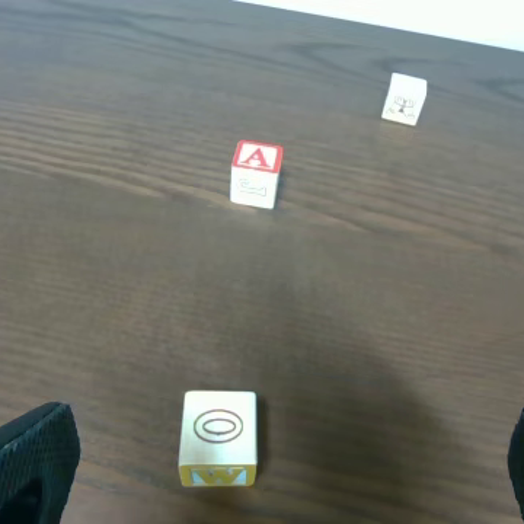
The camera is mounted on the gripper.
The real-world width of the pale block at x=408, y=89 is close to 3.0 centimeters.
The pale block at x=408, y=89 appears at a camera distance of 38.9 centimeters.
